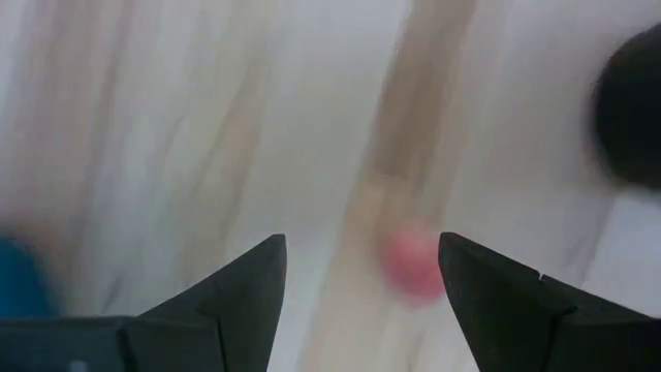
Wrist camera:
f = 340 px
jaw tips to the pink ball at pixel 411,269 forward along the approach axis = 3 centimetres
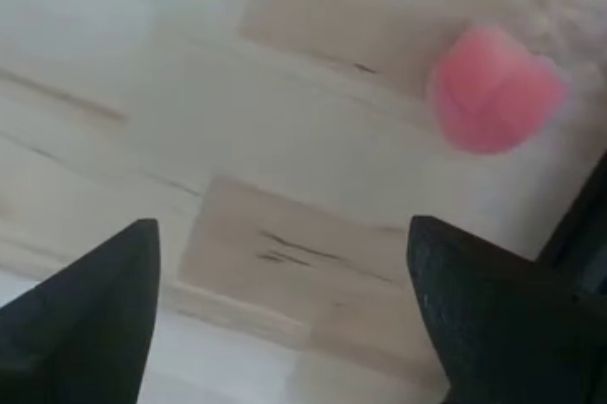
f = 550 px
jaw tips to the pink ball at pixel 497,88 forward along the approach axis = 5 centimetres
